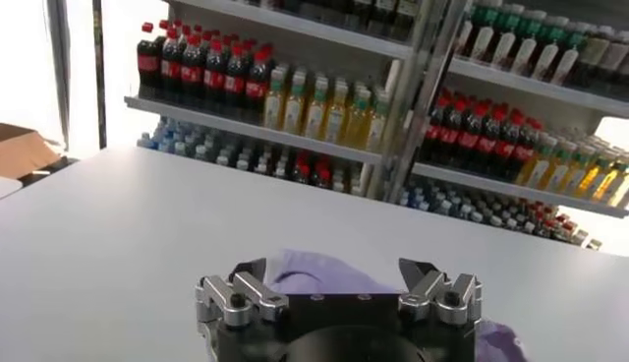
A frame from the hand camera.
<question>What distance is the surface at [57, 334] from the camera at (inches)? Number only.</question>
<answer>10.5</answer>
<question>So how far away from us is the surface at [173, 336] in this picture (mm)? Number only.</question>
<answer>290</answer>
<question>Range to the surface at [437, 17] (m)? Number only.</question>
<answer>0.951</answer>
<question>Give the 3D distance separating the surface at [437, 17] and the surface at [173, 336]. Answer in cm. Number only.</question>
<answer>103.9</answer>
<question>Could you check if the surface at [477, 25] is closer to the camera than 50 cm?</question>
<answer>No.</answer>
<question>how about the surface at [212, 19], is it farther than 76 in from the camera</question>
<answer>No.</answer>
